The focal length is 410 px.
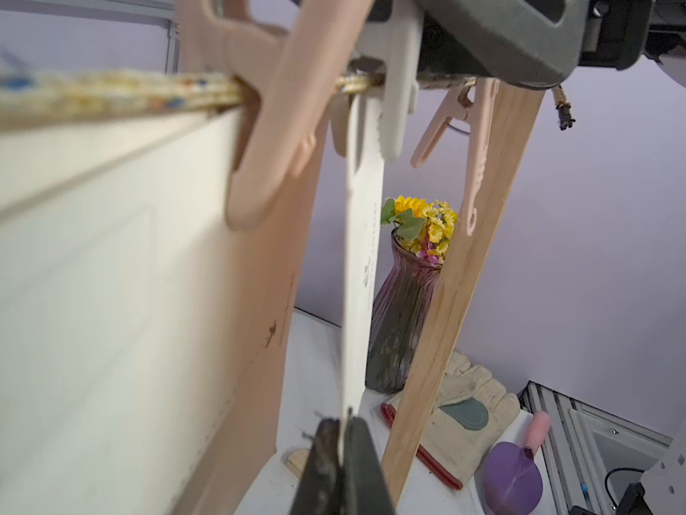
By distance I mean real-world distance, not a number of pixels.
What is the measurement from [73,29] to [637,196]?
76.8 centimetres

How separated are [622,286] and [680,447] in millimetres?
323

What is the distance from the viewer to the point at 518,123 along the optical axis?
10.06 inches

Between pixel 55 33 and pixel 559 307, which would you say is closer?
pixel 55 33

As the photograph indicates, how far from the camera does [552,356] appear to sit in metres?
0.73

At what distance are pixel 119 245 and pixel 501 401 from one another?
719 mm

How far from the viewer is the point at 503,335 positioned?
2.410ft

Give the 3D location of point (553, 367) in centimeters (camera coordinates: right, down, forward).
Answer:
(36.6, 17.4, 73.8)

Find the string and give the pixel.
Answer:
(54, 97)

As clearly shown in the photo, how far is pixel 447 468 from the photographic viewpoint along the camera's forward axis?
54.8 cm

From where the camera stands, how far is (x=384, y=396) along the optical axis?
2.058 ft

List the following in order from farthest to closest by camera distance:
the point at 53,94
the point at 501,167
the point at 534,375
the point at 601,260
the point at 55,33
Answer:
1. the point at 534,375
2. the point at 601,260
3. the point at 55,33
4. the point at 501,167
5. the point at 53,94

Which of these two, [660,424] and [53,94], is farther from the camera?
[660,424]

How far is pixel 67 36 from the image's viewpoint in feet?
1.46

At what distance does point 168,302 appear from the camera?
0.06 meters

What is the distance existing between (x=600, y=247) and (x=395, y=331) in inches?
13.55

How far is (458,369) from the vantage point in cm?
71.1

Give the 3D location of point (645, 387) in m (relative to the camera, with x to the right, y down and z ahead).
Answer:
(0.506, 0.200, 0.714)
